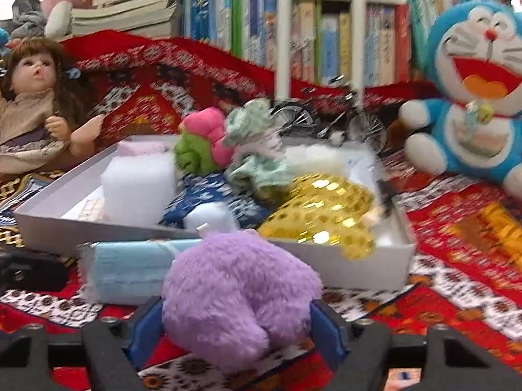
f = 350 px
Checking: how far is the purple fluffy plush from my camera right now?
Roughly 5.3 inches
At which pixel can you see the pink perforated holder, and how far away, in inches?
Not visible
